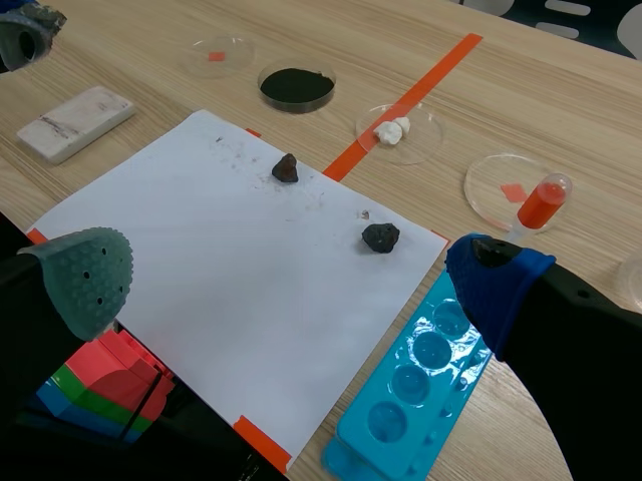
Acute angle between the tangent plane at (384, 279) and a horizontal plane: 1°
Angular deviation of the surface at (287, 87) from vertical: 89°
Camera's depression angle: 56°
